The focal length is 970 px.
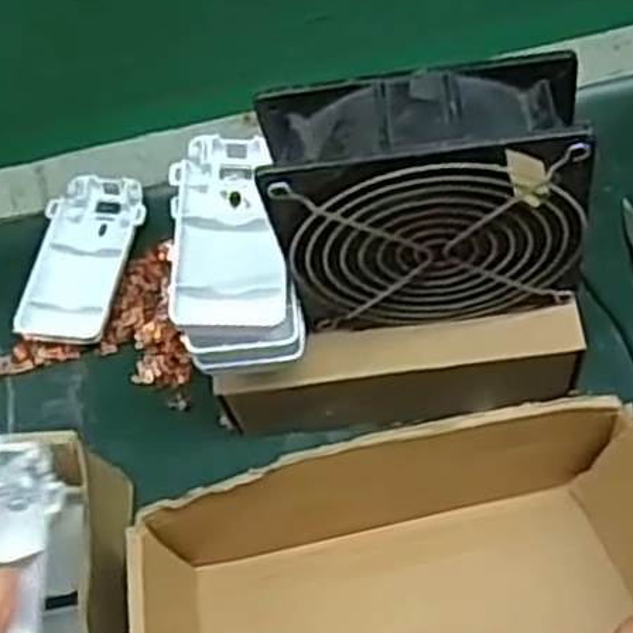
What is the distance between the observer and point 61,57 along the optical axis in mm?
705

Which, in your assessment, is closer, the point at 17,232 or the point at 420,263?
the point at 420,263

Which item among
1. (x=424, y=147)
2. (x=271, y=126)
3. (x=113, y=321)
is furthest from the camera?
(x=113, y=321)

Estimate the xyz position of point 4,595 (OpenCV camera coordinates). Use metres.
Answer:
(-0.107, 0.096, 0.352)

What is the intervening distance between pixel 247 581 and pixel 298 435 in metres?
0.072

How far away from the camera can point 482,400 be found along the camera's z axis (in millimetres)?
458

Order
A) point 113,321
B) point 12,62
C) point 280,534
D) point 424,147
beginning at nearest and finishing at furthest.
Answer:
point 424,147 < point 280,534 < point 113,321 < point 12,62

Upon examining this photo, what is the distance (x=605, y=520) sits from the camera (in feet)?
1.378

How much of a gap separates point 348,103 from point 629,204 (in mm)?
219

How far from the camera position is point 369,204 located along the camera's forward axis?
0.351 m

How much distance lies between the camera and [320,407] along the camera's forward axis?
446 mm

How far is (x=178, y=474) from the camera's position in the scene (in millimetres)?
488

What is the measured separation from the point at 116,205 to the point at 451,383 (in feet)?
0.690

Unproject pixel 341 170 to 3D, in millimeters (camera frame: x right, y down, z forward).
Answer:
(9, -51, 336)

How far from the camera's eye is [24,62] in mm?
691

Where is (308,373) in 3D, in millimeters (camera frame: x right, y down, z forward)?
(-3, 25, 429)

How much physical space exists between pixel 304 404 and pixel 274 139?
132 mm

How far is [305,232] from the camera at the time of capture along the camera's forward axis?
1.196 ft

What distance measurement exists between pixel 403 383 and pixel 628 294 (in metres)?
0.126

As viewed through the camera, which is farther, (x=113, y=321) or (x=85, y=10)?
(x=85, y=10)

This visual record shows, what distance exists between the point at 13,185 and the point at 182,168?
17.5 cm

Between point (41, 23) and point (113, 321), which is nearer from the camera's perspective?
point (113, 321)

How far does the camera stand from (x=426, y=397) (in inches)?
18.11
